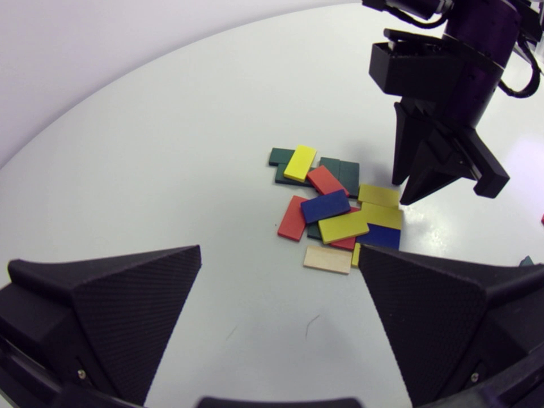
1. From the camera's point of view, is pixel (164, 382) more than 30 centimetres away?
nope
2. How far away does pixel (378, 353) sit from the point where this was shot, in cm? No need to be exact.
It's roughly 17 centimetres from the lens.
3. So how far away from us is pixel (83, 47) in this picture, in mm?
I'd say 338 millimetres.
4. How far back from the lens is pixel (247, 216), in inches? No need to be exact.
Its depth is about 10 inches.
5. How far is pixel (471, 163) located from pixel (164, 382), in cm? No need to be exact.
About 29 centimetres, straight-line.
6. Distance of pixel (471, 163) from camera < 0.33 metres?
yep
